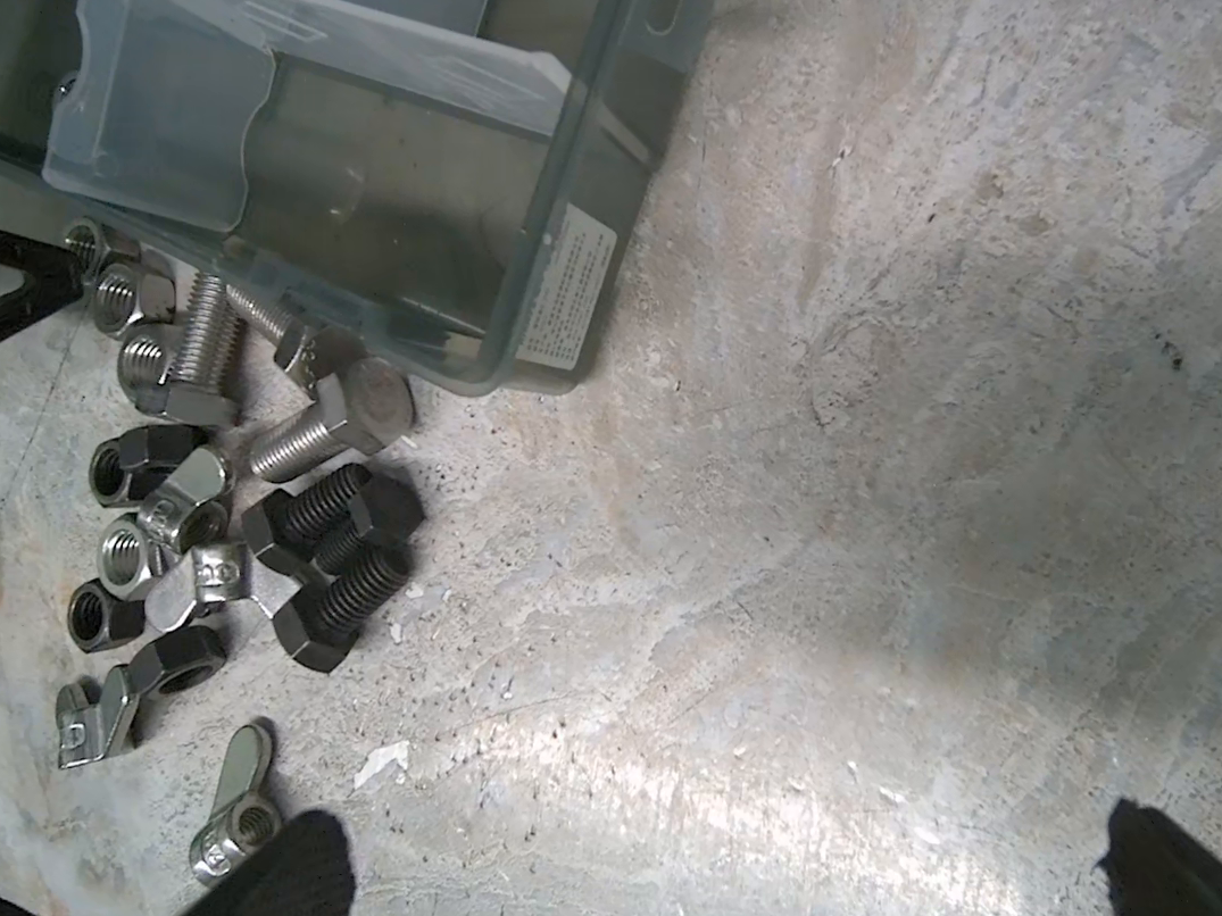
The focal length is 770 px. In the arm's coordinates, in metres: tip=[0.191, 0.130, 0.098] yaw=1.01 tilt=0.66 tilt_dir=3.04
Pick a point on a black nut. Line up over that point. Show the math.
Black nut: at (185, 655)
Where the gripper would land: (837, 687)
Offset right in the picture ~ -0.195 m
Offset up in the picture ~ -0.002 m
Picture right, in the arm's axes = (cos(yaw), sin(yaw)) = (cos(1.01), sin(1.01)) = (0.532, 0.847)
Picture up, in the arm's axes = (-sin(yaw), cos(yaw)) = (-0.847, 0.532)
Move = offset right * picture right + offset up * picture up = -0.195 * (0.532, 0.847) + (-0.002) * (-0.847, 0.532) = (-0.102, -0.166) m
Goal = tip + move = (0.191, 0.130) + (-0.102, -0.166) = (0.089, -0.036) m
Distance to move = sqrt((-0.102)**2 + (-0.166)**2) = 0.195 m
Lined up before the move (within 0.02 m)? 0.195 >= 0.02, so no
